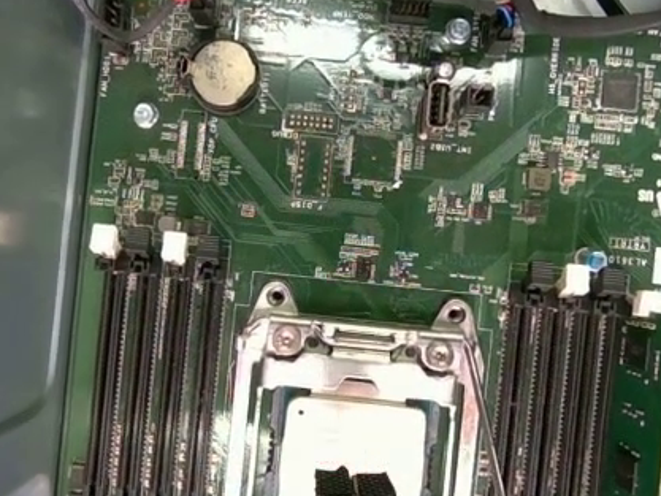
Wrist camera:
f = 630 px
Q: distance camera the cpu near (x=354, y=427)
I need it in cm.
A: 18.6
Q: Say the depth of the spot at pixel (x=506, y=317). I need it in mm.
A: 194
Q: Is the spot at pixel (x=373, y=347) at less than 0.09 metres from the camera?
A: nope
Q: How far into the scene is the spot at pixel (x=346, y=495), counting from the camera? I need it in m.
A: 0.141
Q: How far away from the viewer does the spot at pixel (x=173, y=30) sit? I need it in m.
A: 0.196
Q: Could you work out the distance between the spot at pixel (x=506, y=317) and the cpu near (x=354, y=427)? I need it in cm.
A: 5.7
